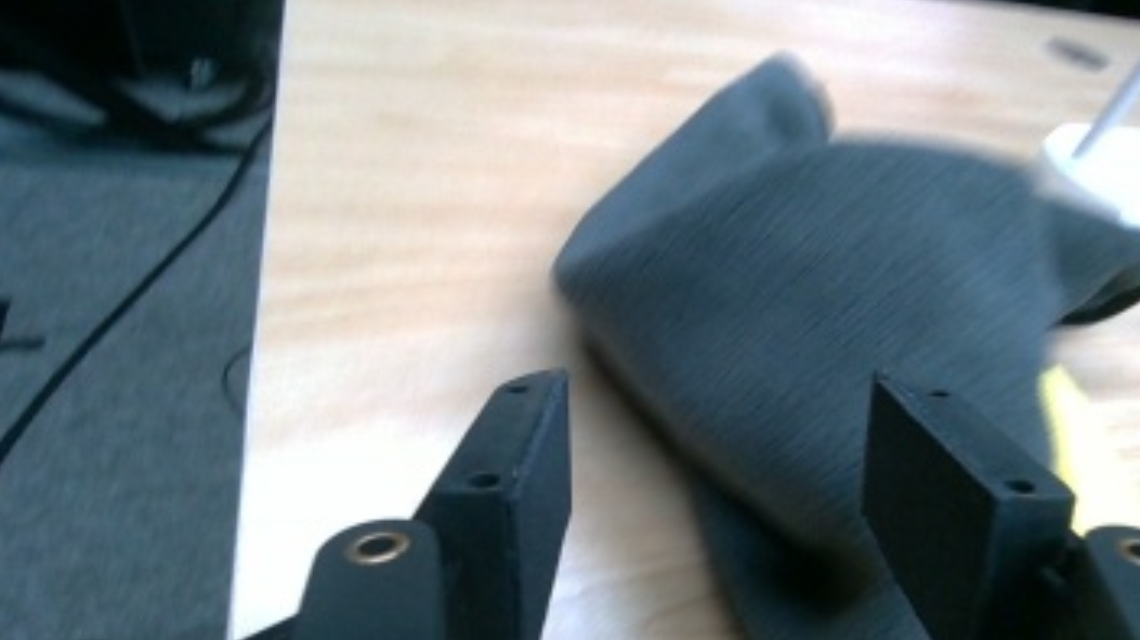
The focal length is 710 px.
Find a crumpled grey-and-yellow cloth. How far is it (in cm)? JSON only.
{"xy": [826, 323], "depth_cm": 16.1}
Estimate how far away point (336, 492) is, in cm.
17.7
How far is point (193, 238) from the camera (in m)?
1.231
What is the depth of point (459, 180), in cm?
27.2
